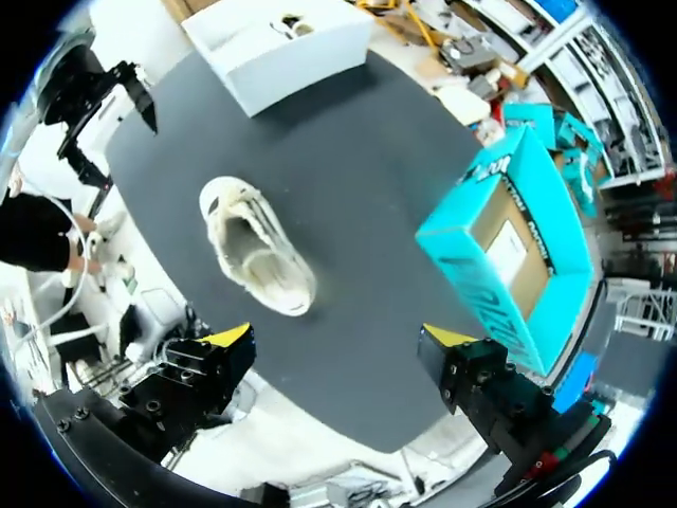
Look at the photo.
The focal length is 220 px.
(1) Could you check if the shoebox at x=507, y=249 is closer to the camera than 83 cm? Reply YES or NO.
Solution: YES.
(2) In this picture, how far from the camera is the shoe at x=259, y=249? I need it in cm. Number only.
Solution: 29.1
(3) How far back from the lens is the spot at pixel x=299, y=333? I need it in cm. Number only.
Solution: 36.7
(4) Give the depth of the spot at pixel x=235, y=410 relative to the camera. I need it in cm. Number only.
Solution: 75.9
